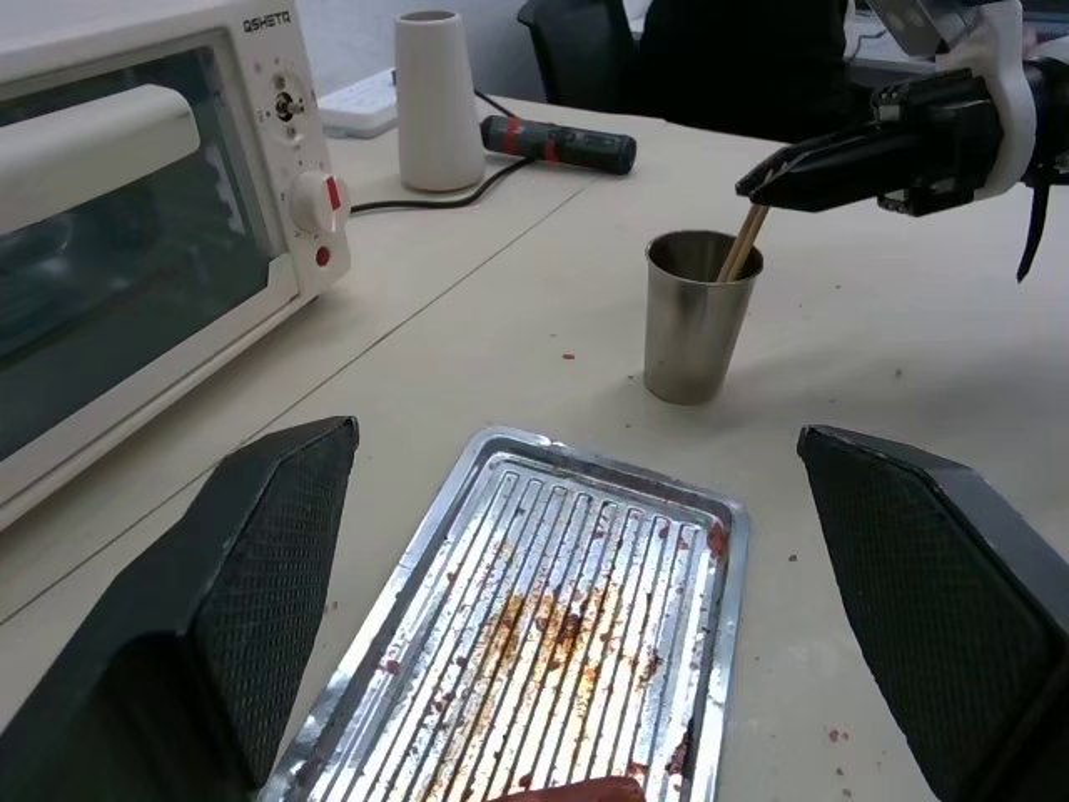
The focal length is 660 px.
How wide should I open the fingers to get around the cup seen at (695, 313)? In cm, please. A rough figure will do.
5 cm
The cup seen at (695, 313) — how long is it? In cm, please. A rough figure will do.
9 cm
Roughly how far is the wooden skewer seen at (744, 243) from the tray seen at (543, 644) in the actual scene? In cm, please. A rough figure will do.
21 cm
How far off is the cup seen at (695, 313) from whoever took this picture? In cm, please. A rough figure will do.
33 cm
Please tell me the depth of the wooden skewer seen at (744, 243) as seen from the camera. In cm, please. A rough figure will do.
32 cm
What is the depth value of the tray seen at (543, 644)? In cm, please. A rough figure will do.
25 cm
